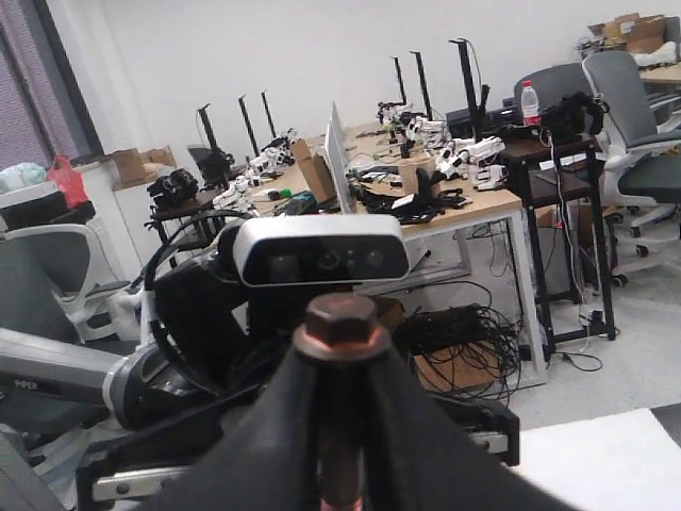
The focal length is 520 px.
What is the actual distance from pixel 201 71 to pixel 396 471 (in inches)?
193.47

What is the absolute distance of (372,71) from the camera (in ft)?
15.001

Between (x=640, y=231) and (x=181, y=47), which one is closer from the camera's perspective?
(x=640, y=231)

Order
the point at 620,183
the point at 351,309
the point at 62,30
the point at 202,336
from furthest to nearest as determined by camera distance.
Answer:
the point at 62,30 → the point at 620,183 → the point at 202,336 → the point at 351,309

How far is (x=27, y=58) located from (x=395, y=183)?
10.681 feet

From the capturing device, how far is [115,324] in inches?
99.34

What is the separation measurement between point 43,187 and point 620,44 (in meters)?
4.338

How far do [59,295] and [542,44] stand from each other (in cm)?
407.0

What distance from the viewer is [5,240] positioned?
2464 millimetres

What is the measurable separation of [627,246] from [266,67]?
10.495 ft

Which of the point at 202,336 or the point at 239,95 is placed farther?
the point at 239,95

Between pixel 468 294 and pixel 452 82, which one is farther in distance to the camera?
pixel 452 82

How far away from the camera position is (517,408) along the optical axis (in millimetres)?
1912

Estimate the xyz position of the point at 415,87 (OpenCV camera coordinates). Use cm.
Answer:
(63.2, -123.2, 444.8)

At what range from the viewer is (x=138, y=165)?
4397 mm

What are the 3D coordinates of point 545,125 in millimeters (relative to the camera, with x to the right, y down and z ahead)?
(774, -406, 1984)

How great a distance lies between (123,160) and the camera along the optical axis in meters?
4.388

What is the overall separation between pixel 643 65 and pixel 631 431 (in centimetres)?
398.7

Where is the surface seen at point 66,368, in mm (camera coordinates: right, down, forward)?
(-183, 91, 349)

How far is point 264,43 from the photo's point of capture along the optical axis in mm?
4520

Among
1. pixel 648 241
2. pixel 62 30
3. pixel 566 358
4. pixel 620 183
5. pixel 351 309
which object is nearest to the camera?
pixel 351 309

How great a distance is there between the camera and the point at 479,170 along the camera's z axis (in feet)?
6.592

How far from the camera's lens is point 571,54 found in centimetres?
445.9
